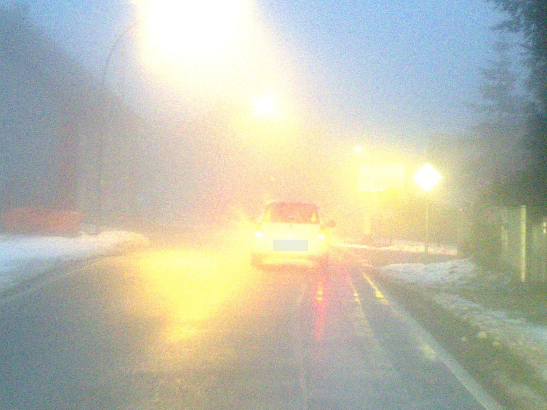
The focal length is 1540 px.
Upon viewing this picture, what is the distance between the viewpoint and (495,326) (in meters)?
16.3

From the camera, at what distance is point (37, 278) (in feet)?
77.8

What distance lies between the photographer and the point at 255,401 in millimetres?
10574

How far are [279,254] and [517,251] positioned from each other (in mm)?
5899

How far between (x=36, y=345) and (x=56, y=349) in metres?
0.19

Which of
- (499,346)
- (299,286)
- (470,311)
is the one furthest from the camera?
(299,286)

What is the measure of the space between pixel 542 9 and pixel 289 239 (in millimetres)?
11127

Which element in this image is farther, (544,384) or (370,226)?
(370,226)

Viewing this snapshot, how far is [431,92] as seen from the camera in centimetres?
3175

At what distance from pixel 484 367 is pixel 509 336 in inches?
99.0

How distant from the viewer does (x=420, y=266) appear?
31.8 meters

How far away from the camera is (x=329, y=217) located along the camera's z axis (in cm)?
3074

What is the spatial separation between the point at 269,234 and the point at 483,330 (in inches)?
585

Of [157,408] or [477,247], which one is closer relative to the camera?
[157,408]

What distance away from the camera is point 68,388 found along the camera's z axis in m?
11.0

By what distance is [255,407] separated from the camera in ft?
33.5

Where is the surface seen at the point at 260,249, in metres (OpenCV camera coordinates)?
(-0.25, 0.89, 30.65)

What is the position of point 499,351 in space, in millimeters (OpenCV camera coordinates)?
(2062, 1333, 13951)

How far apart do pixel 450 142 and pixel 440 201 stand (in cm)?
125

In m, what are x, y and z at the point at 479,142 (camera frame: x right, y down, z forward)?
(4.29, -1.29, 31.75)

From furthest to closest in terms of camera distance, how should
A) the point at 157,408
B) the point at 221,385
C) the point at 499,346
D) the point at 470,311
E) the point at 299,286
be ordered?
the point at 299,286, the point at 470,311, the point at 499,346, the point at 221,385, the point at 157,408

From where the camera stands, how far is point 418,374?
3198cm

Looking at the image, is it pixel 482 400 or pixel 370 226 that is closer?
pixel 482 400
